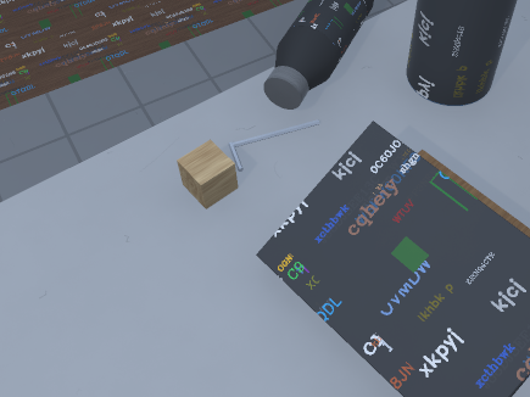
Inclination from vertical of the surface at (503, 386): 65 deg
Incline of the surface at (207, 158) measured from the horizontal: 0 deg
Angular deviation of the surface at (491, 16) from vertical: 0 deg
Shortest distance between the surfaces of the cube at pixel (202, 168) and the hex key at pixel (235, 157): 0.8 cm
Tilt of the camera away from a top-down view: 35 deg
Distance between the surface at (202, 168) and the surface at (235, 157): 4.1 cm
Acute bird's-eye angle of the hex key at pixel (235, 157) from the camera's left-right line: 18 deg
